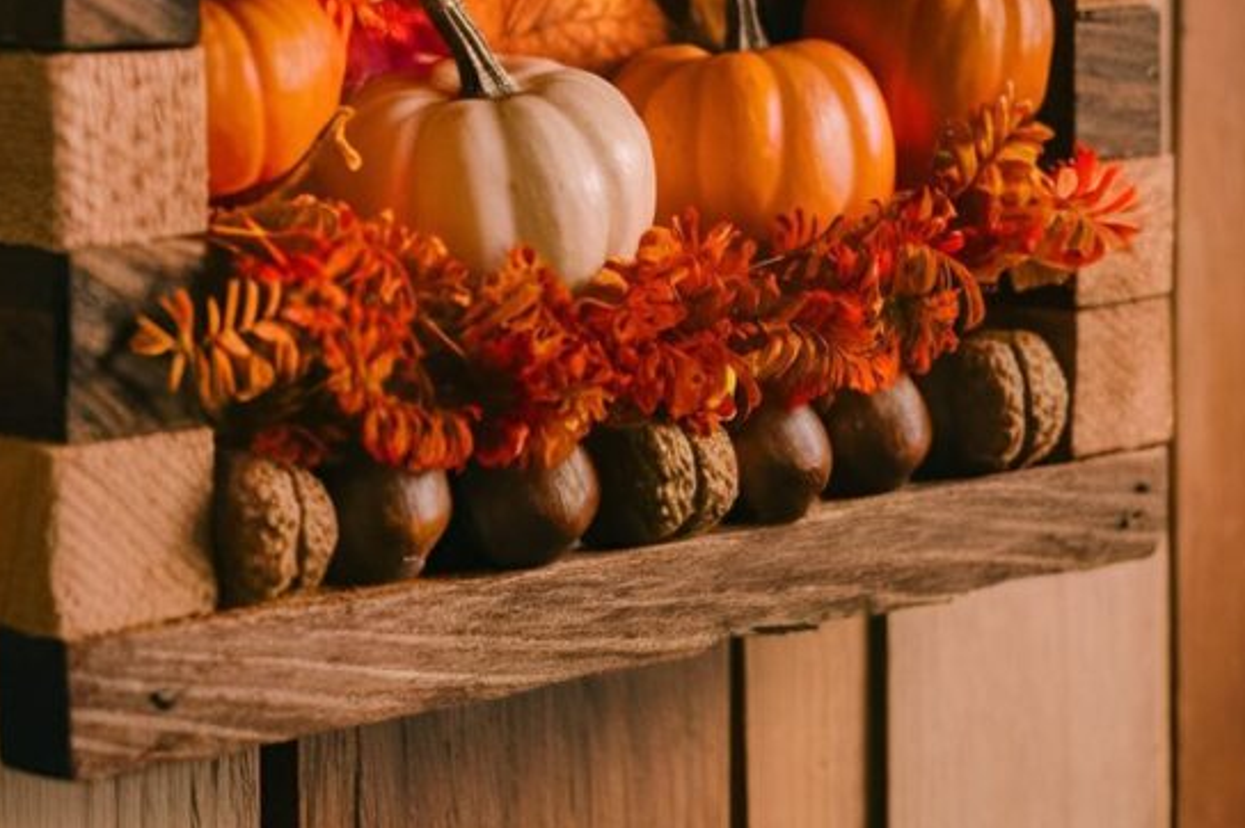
> What's the biggest dimension of the white pumpkin at pixel (497, 154)?
[A] 70 mm
[B] 39 mm
A
> Give me the width of the brown acorn nut at pixel (662, 483), please.
[A] 9 mm
[B] 17 mm
[C] 31 mm
C
> Tell me the distance between the brown acorn nut at pixel (662, 483) and the orange pumpkin at pixel (934, 17).
[A] 225 mm
[B] 144 mm
B
